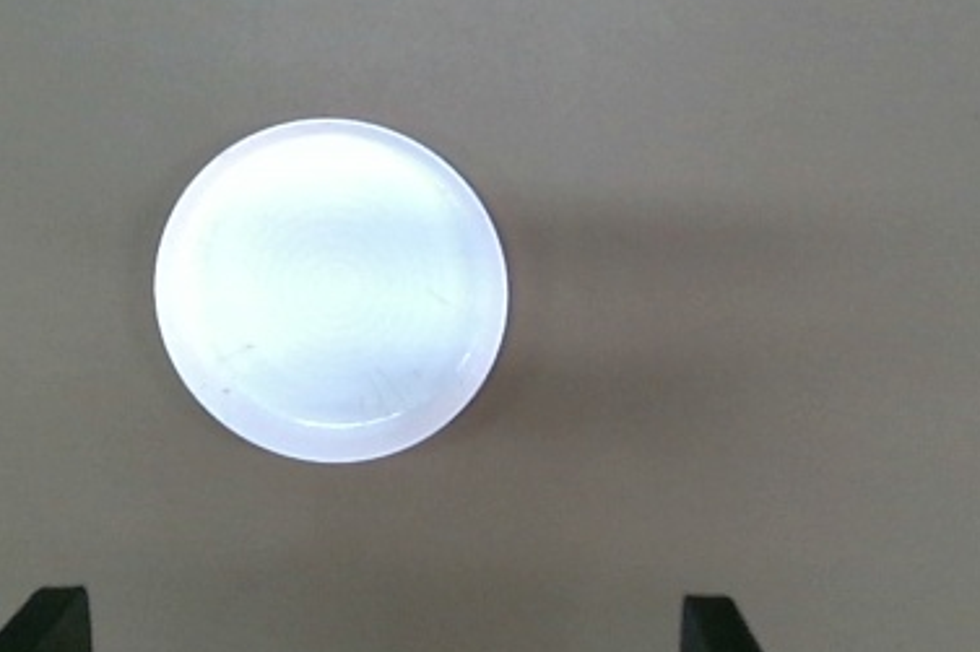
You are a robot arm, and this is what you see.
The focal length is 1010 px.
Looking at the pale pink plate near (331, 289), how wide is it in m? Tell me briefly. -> The pale pink plate near (331, 289): about 0.185 meters.
